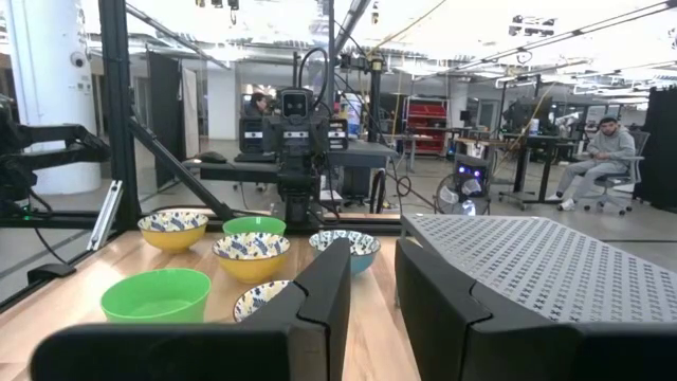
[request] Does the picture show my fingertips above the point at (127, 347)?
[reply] yes
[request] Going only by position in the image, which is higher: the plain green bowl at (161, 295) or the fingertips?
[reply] the fingertips
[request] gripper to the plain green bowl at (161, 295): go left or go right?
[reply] left
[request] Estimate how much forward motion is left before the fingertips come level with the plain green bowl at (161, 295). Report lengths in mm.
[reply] around 285 millimeters
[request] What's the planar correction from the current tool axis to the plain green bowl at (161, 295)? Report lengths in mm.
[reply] left 252 millimeters, down 233 millimeters
